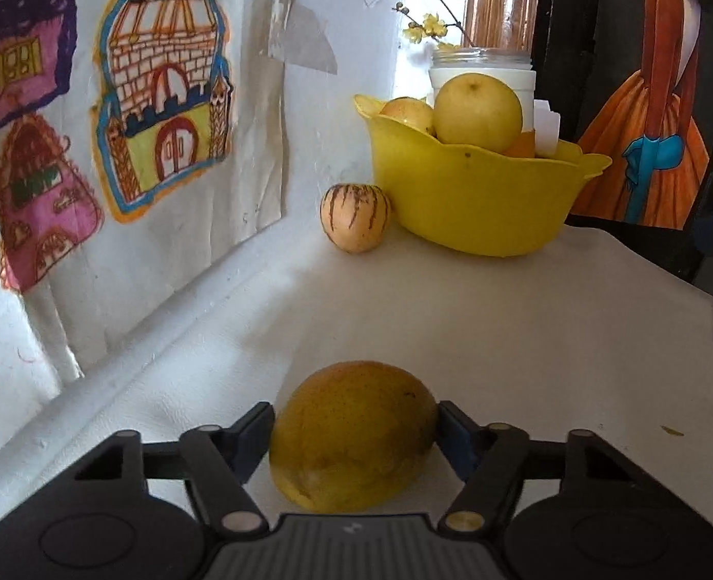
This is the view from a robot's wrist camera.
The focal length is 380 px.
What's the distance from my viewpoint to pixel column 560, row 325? It's 0.235 meters away.
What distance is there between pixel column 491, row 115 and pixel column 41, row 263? The distance is about 0.228 meters.
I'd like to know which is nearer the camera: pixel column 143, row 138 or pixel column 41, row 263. Pixel column 41, row 263 is nearer.
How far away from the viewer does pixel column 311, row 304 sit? Its depth is about 0.229 meters.
